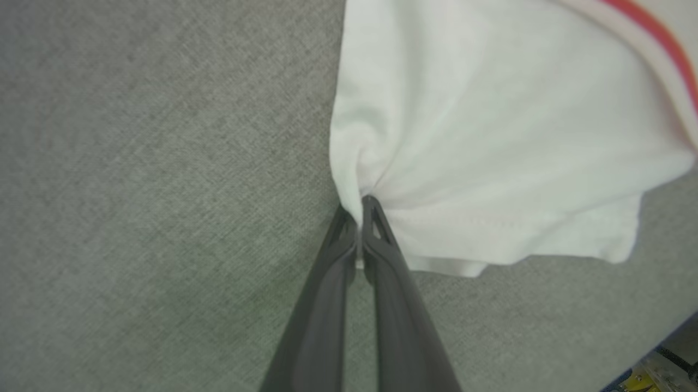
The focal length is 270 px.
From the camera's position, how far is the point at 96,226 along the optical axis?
90 mm

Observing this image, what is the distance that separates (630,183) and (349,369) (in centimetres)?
13.1

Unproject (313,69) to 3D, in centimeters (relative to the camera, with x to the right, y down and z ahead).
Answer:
(-1.1, -3.8, 8.5)

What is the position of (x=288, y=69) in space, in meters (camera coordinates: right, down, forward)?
(-0.019, -0.037, 0.084)

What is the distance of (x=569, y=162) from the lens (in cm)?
9.5

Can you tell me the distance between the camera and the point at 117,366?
10.0cm

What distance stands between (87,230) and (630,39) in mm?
205

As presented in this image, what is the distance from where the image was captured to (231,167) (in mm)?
88

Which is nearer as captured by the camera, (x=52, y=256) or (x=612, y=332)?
(x=52, y=256)

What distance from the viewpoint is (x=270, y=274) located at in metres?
0.10

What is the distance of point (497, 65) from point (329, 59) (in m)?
0.06

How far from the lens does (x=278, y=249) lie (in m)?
0.09

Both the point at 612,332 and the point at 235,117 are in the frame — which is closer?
the point at 235,117

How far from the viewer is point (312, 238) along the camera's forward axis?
0.308 feet

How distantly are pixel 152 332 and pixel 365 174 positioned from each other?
0.10 m

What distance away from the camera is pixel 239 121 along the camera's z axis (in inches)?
3.39

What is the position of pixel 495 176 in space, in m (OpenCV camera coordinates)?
(0.053, -0.004, 0.095)

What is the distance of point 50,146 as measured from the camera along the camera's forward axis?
86 mm

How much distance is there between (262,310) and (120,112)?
8.3 cm

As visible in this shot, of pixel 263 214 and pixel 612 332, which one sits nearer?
pixel 263 214
